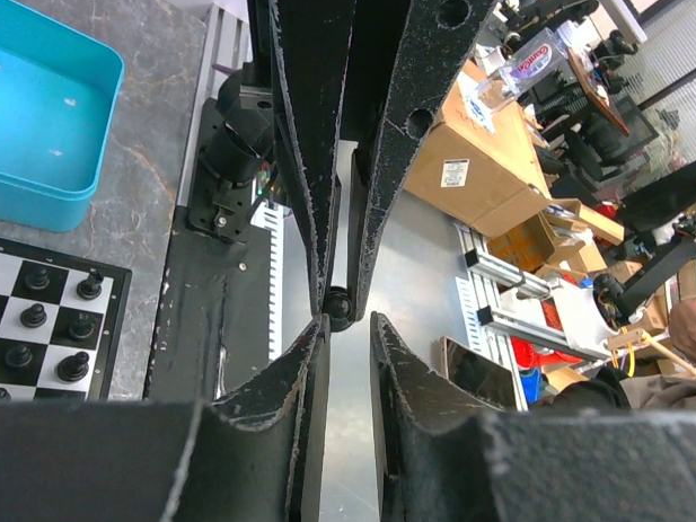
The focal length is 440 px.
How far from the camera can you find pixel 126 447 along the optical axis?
0.104 feet

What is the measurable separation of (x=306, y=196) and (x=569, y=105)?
3.78m

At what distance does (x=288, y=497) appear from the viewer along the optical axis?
6.2 cm

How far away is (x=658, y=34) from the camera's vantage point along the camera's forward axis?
11.249 feet

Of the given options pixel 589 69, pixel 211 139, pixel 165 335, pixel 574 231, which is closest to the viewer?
pixel 165 335

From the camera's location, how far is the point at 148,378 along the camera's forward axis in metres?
0.37

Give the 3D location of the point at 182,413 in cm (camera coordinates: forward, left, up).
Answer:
(3.3, 1.3, -1.2)

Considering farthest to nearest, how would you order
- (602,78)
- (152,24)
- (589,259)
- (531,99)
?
(531,99) → (602,78) → (589,259) → (152,24)

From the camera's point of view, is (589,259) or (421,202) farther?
(589,259)

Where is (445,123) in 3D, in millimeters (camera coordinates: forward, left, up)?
(645, -142, 201)

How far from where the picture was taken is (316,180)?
0.462 feet

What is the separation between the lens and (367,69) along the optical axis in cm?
14.5

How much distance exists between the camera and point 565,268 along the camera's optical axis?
2.35 meters

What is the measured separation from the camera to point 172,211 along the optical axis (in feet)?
1.51

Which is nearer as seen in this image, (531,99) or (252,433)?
(252,433)

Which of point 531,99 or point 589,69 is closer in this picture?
point 589,69

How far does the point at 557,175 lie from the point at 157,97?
2974mm

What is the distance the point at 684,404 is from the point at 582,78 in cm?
254.8

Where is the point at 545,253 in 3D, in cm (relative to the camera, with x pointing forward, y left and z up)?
(217.2, -98.0, 3.8)

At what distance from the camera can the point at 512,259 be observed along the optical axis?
2304 mm

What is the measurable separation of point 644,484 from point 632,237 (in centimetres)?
416.2

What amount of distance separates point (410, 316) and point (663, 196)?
370.3 centimetres

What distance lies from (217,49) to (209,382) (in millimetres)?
469
